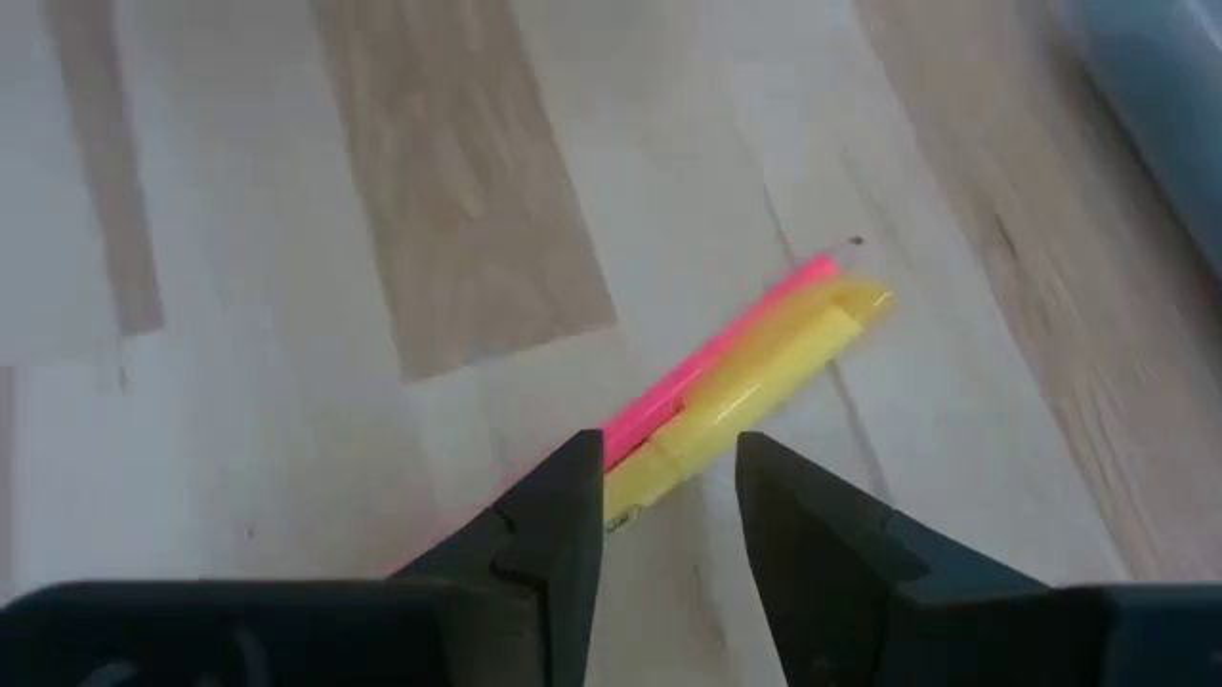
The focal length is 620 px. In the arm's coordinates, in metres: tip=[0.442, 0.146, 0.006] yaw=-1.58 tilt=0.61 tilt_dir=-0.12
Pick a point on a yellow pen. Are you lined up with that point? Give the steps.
Yellow pen: at (799, 336)
Where the gripper would land if lowered straight down: (658, 460)
Offset right in the image: about 0.031 m
Offset up in the image: about 0.026 m
Image right, in the arm's axes = (cos(yaw), sin(yaw)) = (cos(-1.58), sin(-1.58)) = (-0.009, -1.000)
Image up, in the arm's axes = (-sin(yaw), cos(yaw)) = (1.000, -0.009)
Move = offset right * image right + offset up * image up = 0.031 * (-0.009, -1.000) + 0.026 * (1.000, -0.009) = (0.026, -0.031) m
Goal = tip + move = (0.442, 0.146) + (0.026, -0.031) = (0.468, 0.115) m
Length of the move = sqrt(0.026^2 + (-0.031)^2) = 0.040 m
Lined up (within 0.02 m)? 0.040 >= 0.02, so no
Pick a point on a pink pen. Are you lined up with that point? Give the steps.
Pink pen: at (646, 413)
Where the gripper would land if lowered straight down: (658, 460)
Offset right in the image: about -0.002 m
Offset up in the image: about 0.010 m
Image right, in the arm's axes = (cos(yaw), sin(yaw)) = (cos(-1.58), sin(-1.58)) = (-0.009, -1.000)
Image up, in the arm's axes = (-sin(yaw), cos(yaw)) = (1.000, -0.009)
Move = offset right * image right + offset up * image up = -0.002 * (-0.009, -1.000) + 0.010 * (1.000, -0.009) = (0.010, 0.002) m
Goal = tip + move = (0.442, 0.146) + (0.010, 0.002) = (0.452, 0.148) m
Length of the move = sqrt(0.010^2 + 0.002^2) = 0.010 m
Lined up (within 0.02 m)? 0.010 < 0.02, so yes
